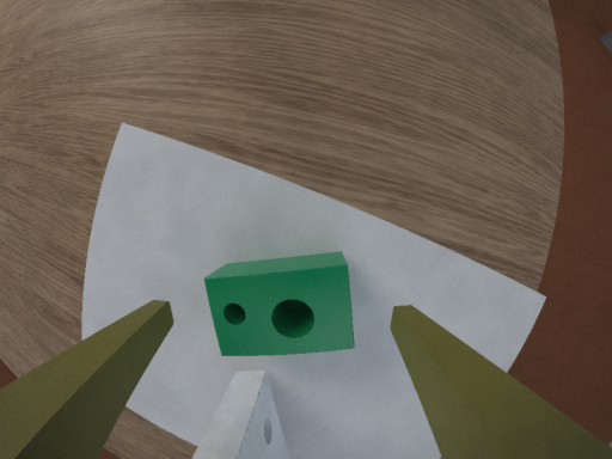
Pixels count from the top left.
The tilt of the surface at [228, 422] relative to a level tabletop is 90 deg.
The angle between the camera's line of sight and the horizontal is 84 deg.
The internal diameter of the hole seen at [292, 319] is 2.3 cm.
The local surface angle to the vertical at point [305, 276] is 89 deg.
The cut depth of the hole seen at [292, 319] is 3.2 cm.
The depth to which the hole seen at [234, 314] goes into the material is 2.3 cm.
